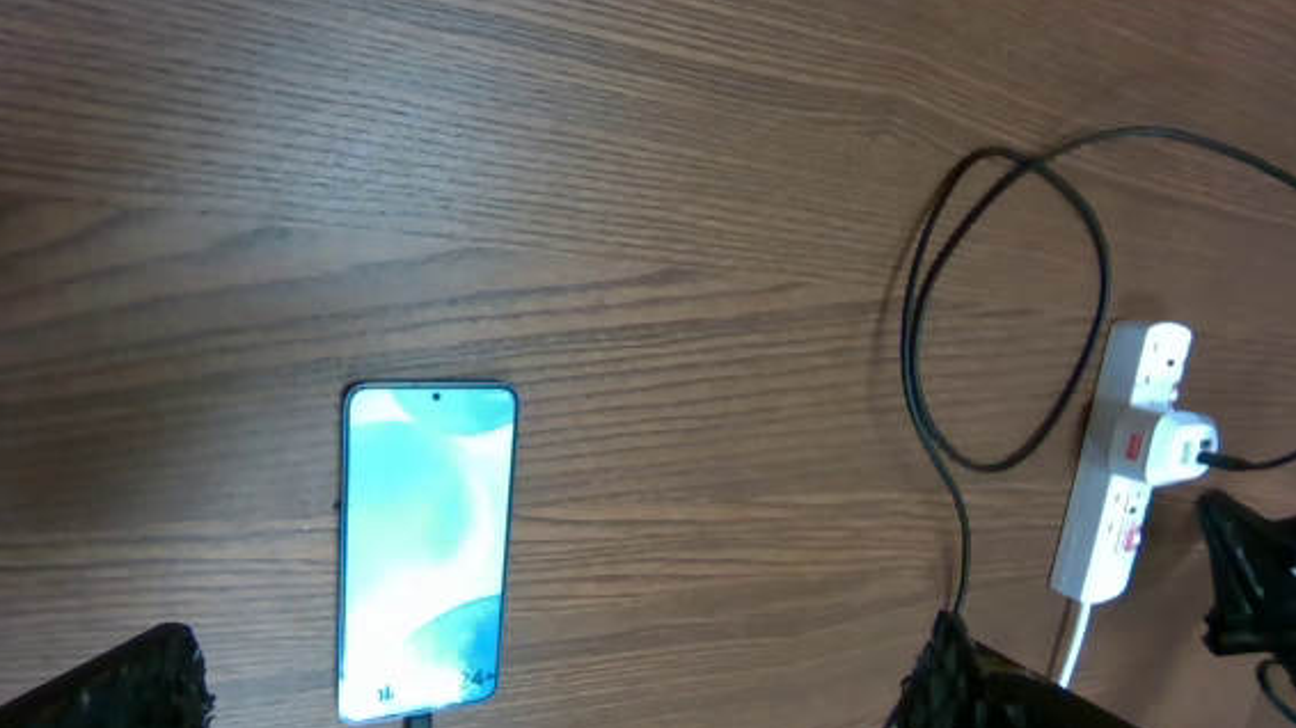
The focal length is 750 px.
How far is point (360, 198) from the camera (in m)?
0.29
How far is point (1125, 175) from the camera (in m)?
0.48
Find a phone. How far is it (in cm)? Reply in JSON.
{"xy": [427, 440], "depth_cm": 31.9}
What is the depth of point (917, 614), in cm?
50.1
